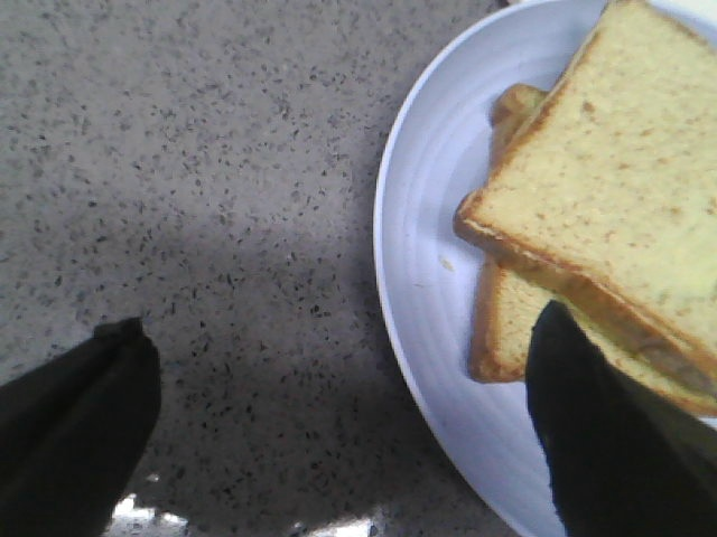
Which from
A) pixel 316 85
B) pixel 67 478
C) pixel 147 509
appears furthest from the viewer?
pixel 316 85

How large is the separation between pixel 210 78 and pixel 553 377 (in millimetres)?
177

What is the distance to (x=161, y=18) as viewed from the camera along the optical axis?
22.1 centimetres

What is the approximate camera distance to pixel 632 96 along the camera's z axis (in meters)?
0.191

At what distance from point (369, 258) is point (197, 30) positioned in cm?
11.5

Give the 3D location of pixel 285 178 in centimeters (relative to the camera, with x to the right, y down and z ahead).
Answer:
(-2.9, -2.5, 21.2)

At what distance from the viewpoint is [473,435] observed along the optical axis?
0.185m

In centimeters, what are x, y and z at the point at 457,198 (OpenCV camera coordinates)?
(3.9, -1.8, 22.1)

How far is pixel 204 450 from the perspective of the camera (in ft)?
0.591

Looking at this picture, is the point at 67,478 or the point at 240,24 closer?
the point at 67,478

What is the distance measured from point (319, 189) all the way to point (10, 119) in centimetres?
11.3

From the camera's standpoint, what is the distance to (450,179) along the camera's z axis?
22.2cm

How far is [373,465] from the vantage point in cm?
18.9

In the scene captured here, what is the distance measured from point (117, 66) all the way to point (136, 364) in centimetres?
16.2

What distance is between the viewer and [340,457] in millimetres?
188

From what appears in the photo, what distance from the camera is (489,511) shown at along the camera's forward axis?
0.632 feet

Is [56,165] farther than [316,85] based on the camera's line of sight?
No

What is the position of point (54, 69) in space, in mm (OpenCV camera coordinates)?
(-113, -65, 206)

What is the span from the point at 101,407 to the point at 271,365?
11.5 centimetres

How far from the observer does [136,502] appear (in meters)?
0.172

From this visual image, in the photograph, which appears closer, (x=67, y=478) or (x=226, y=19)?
(x=67, y=478)

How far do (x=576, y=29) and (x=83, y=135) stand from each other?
20.1 centimetres

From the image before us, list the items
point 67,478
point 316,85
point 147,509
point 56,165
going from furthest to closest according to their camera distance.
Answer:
point 316,85, point 56,165, point 147,509, point 67,478
